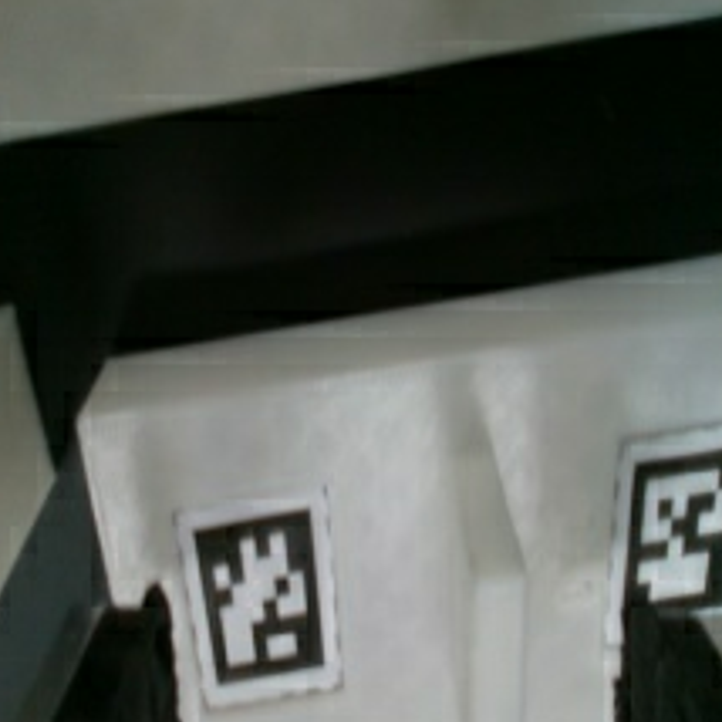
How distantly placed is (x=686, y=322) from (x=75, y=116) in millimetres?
92

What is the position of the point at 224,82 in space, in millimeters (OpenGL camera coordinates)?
(-19, 21, -73)

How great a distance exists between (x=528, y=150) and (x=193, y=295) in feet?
0.191

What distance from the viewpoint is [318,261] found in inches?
3.61

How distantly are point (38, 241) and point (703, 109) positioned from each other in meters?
0.110

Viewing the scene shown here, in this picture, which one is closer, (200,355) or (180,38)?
(180,38)

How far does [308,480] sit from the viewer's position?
0.089m

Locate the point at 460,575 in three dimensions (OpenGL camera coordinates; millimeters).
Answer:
(15, -18, -81)

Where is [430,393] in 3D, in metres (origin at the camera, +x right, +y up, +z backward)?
(0.011, -0.003, -0.086)

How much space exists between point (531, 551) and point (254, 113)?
0.063m

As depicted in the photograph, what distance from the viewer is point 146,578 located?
0.302 feet

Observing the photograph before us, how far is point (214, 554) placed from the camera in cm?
9.2

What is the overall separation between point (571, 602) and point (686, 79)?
53mm

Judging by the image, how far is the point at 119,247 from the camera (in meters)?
0.091

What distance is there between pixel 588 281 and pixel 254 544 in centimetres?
6.3

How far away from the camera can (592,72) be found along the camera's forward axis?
85mm

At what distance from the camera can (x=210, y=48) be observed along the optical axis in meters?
0.072

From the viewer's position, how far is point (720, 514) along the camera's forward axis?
9.2cm

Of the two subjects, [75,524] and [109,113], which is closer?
[109,113]

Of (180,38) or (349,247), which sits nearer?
(180,38)

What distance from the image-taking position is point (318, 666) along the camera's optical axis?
0.098 meters
